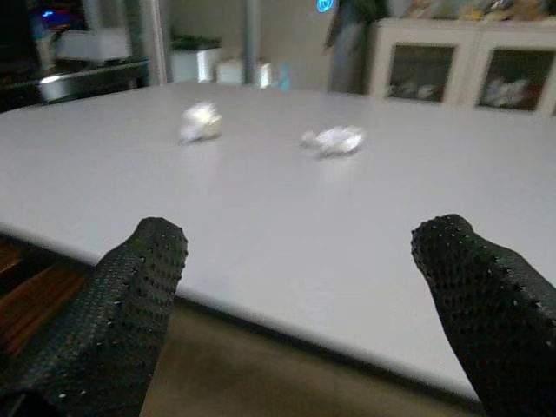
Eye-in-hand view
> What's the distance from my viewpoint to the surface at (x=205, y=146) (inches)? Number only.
16.6
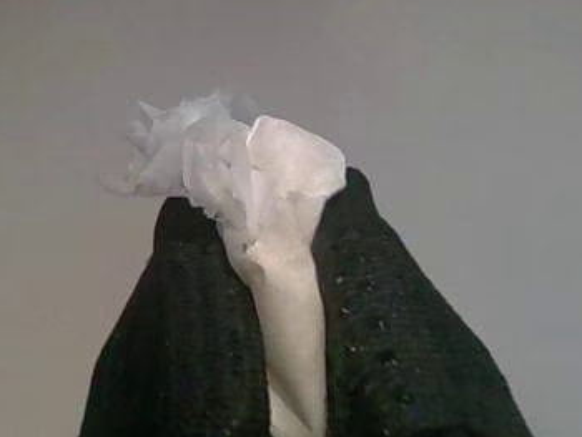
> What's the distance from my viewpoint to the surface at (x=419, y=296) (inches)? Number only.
2.7
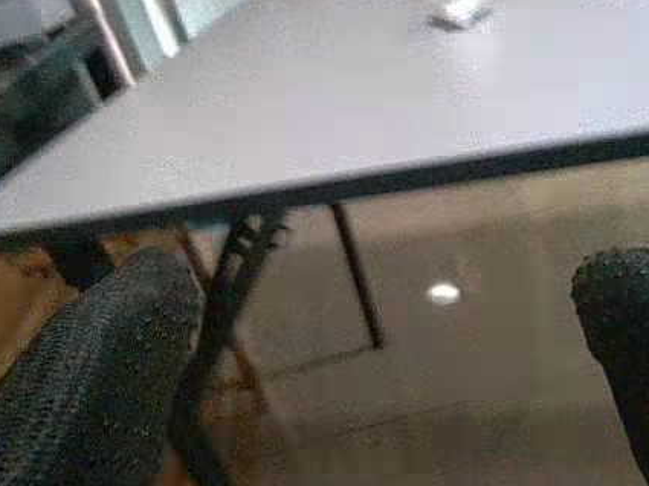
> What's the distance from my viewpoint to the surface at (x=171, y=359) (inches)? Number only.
3.6
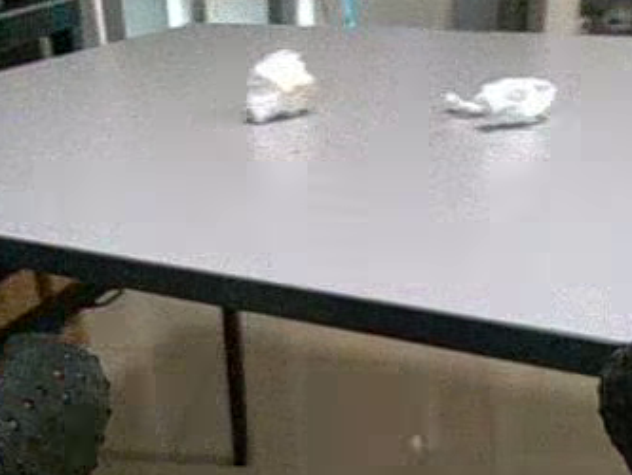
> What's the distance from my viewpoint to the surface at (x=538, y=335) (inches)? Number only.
10.2
